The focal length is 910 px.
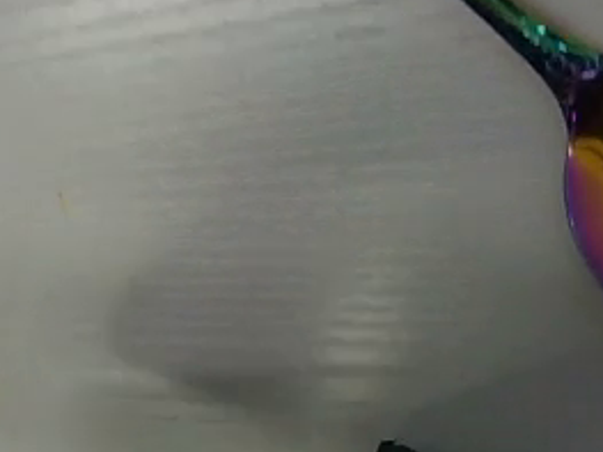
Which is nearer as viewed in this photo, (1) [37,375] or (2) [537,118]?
(2) [537,118]

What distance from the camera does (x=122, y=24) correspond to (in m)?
0.149

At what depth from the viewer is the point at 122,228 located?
0.158 m

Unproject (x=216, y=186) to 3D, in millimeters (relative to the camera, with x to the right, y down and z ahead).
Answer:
(-14, -6, 150)

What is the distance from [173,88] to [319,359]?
5.0cm

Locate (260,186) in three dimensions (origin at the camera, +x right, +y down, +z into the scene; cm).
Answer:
(-0.7, -0.6, 14.8)

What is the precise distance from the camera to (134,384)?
0.540 feet

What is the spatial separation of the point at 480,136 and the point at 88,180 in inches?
2.59

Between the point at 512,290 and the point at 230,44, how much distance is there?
57 millimetres

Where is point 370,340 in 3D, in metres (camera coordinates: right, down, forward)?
(0.011, 0.019, 0.148)

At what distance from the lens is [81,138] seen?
0.156 meters

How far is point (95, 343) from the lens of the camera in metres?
0.165

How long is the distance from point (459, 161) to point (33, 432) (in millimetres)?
99

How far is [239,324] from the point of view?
0.508ft

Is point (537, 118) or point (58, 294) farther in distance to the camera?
point (58, 294)

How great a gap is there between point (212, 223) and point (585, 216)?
0.058 meters

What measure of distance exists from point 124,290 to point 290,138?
41 millimetres

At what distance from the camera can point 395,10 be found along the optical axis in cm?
13.6

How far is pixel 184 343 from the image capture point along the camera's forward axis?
15.9 cm

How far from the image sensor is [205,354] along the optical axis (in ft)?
0.520

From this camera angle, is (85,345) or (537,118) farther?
(85,345)
